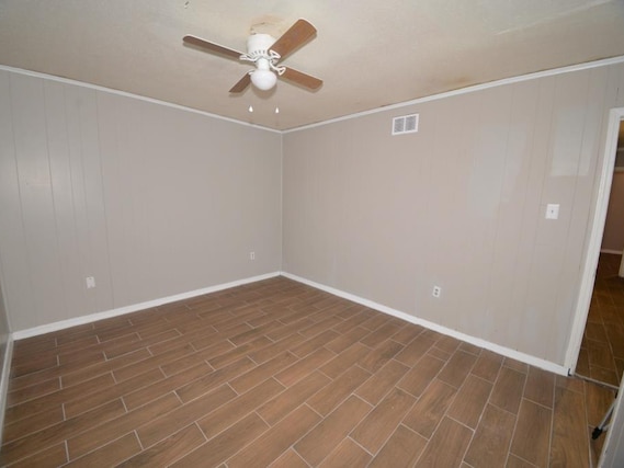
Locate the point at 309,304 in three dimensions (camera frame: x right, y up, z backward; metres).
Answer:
(-0.03, -0.95, -3.45)

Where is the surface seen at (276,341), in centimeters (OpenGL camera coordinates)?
(-35, -107, -254)

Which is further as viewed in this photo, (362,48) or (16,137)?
(16,137)

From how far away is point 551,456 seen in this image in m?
1.49

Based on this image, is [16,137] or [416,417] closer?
[416,417]

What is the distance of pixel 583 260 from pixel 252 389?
2.76m

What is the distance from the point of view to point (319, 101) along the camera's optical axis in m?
2.92

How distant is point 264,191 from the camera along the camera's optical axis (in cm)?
424

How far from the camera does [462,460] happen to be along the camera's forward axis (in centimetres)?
144

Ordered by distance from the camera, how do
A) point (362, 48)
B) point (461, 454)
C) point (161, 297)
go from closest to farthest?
1. point (461, 454)
2. point (362, 48)
3. point (161, 297)

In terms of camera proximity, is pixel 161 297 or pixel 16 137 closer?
pixel 16 137

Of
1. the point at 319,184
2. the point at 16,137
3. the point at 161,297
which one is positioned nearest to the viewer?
the point at 16,137

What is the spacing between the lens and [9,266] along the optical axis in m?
2.30

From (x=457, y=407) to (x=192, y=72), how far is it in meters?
3.41

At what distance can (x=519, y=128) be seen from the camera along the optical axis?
2242mm

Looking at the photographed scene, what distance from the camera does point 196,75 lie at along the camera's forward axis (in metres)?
2.31

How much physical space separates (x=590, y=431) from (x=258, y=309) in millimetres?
2929

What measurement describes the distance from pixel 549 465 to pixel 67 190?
4.31 meters

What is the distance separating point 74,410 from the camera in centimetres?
165

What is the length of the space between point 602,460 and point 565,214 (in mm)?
1630

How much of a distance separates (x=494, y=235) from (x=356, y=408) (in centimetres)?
195

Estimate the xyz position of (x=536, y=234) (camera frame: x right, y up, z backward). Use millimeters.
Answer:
(1927, 0, -2231)

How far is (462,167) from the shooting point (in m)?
2.56
